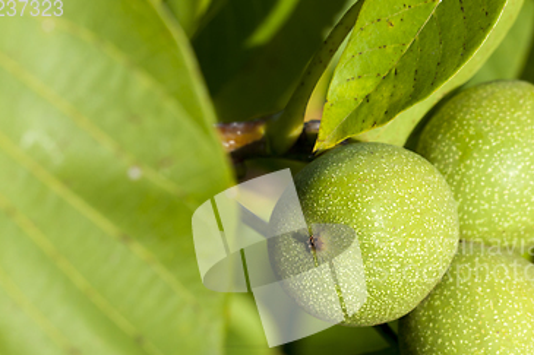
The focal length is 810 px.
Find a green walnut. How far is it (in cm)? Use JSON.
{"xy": [379, 228], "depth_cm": 17.3}
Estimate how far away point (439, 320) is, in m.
0.19
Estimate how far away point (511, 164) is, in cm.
19.6
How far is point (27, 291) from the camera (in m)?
0.13
